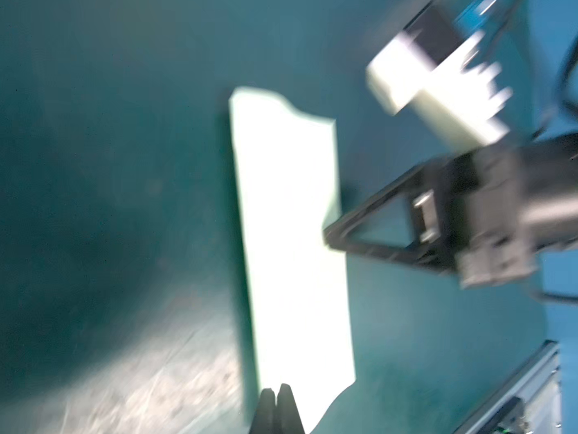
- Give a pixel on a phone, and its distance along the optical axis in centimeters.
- No phone in view, so I can't say.
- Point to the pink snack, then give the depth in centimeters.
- I don't see the pink snack anywhere in the frame.
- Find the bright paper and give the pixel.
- x=291, y=246
